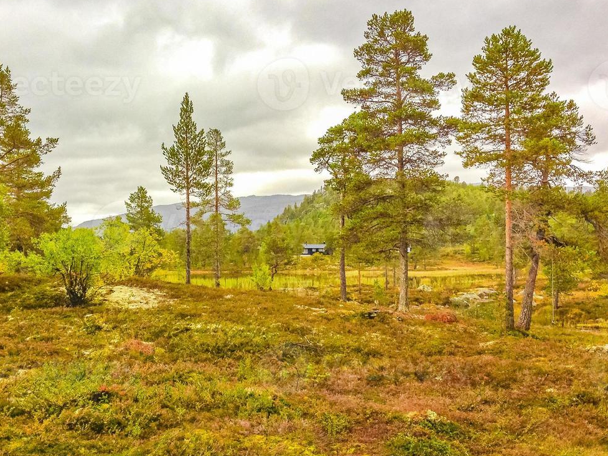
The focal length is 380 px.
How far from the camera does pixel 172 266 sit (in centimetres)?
4977

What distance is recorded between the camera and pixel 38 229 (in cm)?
3465

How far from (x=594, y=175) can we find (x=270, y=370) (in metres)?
20.6

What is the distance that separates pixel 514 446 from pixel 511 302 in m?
14.6

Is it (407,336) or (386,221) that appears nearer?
(407,336)

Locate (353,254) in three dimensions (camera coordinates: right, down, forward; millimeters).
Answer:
(3762, 2113, 30219)

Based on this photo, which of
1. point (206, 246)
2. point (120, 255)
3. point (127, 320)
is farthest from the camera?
point (206, 246)

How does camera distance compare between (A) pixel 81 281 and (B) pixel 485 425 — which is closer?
(B) pixel 485 425

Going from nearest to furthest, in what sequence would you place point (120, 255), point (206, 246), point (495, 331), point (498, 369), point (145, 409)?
point (145, 409), point (498, 369), point (495, 331), point (120, 255), point (206, 246)

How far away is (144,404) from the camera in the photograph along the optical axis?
35.4 feet

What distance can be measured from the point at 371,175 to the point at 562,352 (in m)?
15.5

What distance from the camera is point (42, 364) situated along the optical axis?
13210 millimetres

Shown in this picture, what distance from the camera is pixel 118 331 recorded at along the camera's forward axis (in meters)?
17.5

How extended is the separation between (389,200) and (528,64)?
10798 mm

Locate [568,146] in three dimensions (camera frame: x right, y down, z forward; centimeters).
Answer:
(1479, -451, 2298)

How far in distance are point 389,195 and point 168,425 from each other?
2147 centimetres

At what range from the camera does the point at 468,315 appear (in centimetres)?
3575

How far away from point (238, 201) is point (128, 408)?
28.9 metres

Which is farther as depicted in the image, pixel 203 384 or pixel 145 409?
pixel 203 384

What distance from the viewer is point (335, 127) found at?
30.7 meters

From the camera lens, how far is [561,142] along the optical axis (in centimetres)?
2313

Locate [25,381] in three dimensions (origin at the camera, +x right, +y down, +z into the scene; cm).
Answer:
(-902, 497, 1150)

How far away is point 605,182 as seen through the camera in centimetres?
2240
